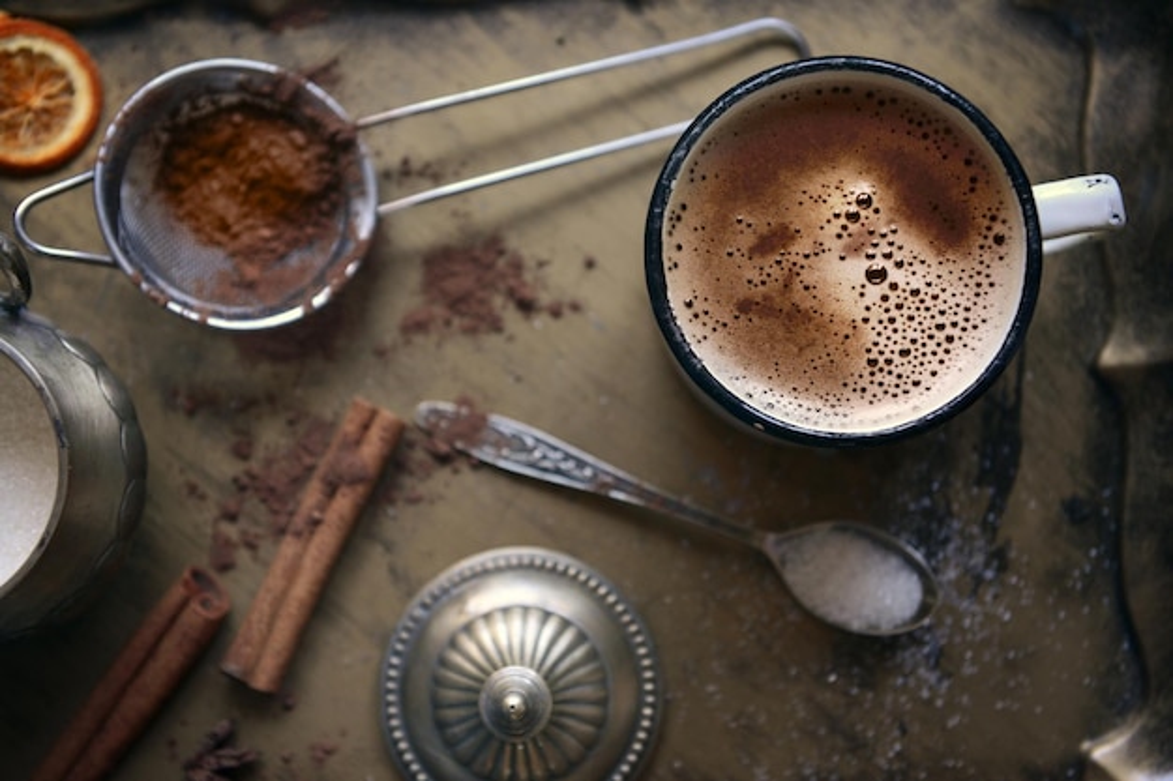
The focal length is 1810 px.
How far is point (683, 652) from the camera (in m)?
0.434
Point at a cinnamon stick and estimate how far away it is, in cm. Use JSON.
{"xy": [311, 545], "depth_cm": 42.6}
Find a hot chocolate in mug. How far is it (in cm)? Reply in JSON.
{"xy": [851, 251], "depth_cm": 39.1}
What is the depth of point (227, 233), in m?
0.430
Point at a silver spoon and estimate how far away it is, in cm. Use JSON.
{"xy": [799, 555], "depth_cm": 43.0}
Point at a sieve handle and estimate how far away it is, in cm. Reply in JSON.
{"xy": [570, 73], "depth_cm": 43.1}
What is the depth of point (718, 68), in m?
0.439
